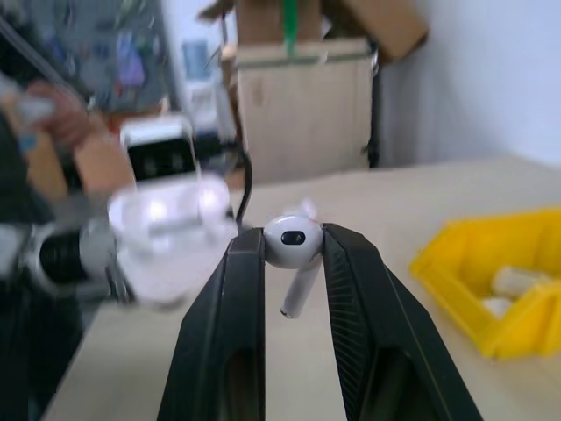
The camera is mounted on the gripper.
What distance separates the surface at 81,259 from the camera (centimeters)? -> 30.8 centimeters
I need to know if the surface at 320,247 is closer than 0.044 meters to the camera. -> no
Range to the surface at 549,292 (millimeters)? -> 248 millimeters
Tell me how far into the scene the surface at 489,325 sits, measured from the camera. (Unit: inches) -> 10.9 inches
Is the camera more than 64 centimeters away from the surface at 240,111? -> yes
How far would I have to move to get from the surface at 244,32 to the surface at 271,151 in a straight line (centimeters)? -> 33.5 centimeters
